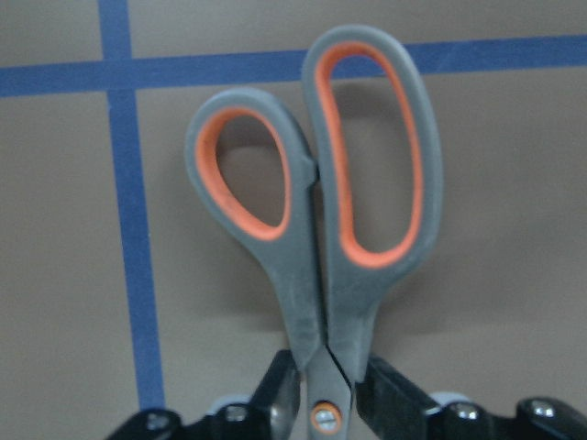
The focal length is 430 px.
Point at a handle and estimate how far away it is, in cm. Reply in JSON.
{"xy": [361, 274], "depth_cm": 13.1}
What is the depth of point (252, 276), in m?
0.153
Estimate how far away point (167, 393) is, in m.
0.160
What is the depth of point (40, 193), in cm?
15.1
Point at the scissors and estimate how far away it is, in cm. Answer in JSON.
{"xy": [331, 338], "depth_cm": 13.6}
